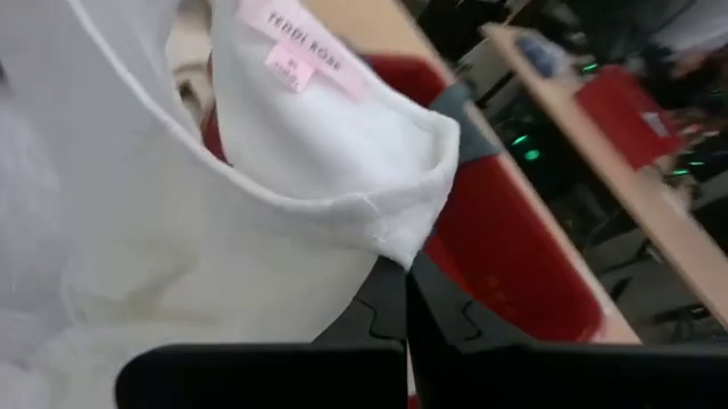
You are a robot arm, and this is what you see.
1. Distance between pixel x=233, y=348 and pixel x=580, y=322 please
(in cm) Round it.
68 cm
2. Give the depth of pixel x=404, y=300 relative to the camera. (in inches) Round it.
3 in
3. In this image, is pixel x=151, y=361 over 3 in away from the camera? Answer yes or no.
no
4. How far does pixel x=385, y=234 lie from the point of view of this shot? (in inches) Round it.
4 in
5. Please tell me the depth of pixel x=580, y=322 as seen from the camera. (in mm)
587 mm
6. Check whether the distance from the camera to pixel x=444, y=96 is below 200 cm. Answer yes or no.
yes
